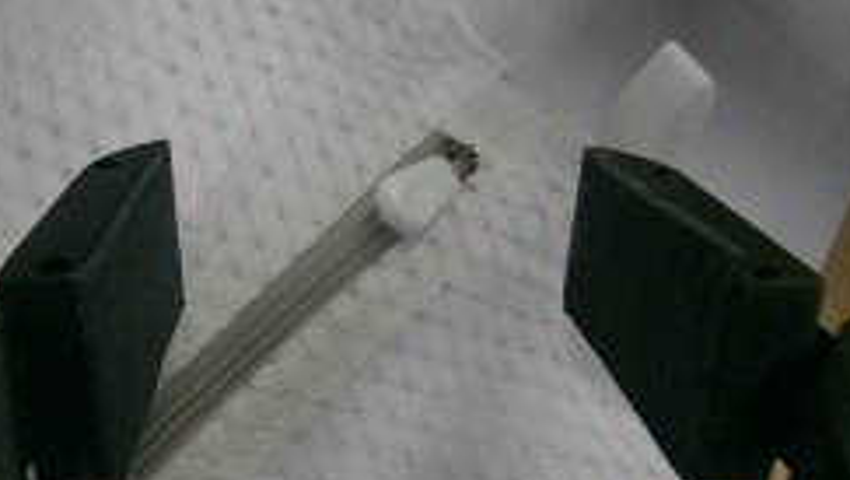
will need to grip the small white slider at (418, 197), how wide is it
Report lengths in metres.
0.013 metres.
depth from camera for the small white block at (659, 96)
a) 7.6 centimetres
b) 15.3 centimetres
b
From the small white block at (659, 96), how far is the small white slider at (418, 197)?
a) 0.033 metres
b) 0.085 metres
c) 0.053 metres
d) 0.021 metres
c
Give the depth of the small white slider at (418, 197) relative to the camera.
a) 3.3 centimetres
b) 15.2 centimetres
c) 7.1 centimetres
b
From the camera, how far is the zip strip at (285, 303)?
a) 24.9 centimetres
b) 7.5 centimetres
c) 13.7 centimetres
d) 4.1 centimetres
c
